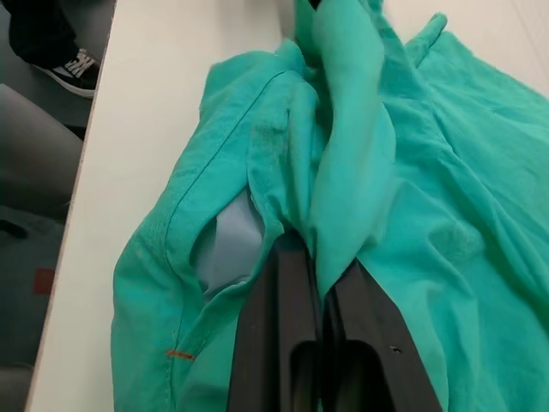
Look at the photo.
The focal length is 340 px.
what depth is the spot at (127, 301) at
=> Roughly 104mm from the viewpoint.
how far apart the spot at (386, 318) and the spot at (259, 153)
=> I get 65mm.
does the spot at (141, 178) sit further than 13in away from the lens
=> no
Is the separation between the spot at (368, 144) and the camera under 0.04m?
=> no
